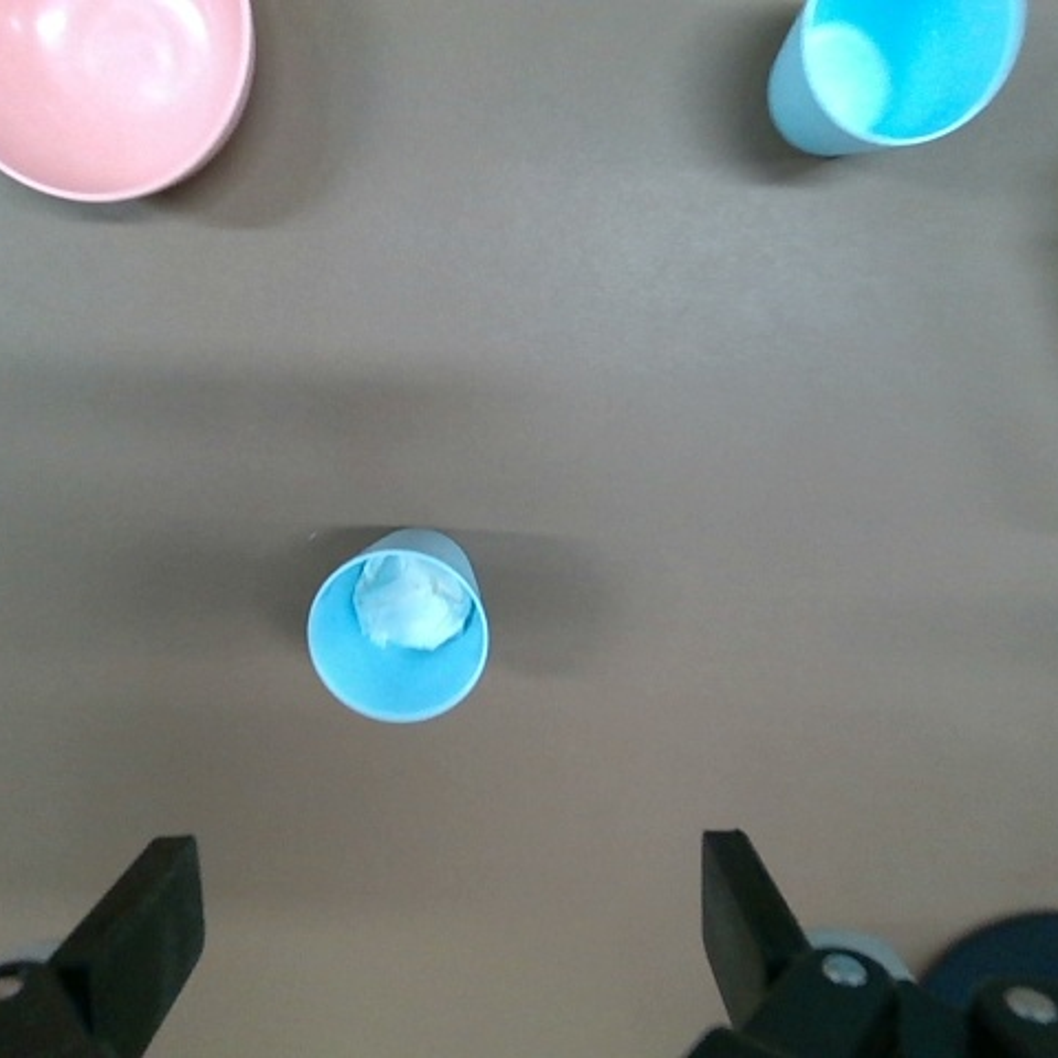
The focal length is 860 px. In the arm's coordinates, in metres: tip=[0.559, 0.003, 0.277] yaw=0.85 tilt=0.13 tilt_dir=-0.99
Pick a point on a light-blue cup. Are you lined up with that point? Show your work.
Light-blue cup: at (395, 684)
Where the gripper would land: (500, 523)
Error right in the image ≈ -0.048 m
Error up in the image ≈ -0.065 m
Image right, in the arm's axes = (cos(yaw), sin(yaw)) = (cos(0.85), sin(0.85)) = (0.660, 0.751)
Image up, in the arm's axes = (-sin(yaw), cos(yaw)) = (-0.751, 0.660)
Move = error right × image right + error up × image up = -0.048 × (0.660, 0.751) + (-0.065) × (-0.751, 0.660) = (0.017, -0.079) m
Target = tip + move = (0.559, 0.003) + (0.017, -0.079) = (0.576, -0.076) m
Distance to move = √(0.017² + (-0.079)²) = 0.081 m
Lined up (within 0.02 m)? 0.081 ≥ 0.02, so no
